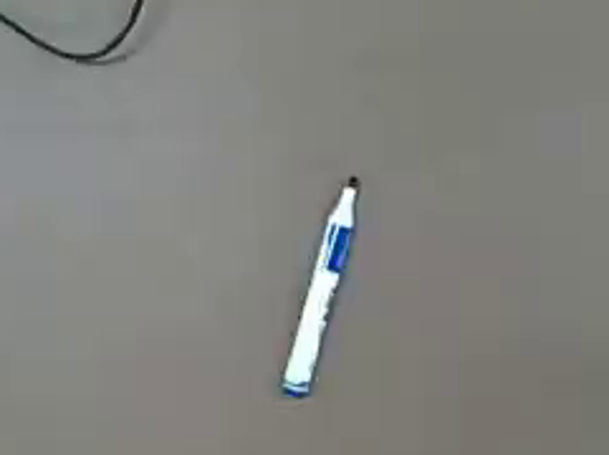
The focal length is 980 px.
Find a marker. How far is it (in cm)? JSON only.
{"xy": [319, 291], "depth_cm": 59.4}
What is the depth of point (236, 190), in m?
0.598
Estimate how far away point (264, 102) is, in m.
0.591
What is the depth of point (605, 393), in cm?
60.2
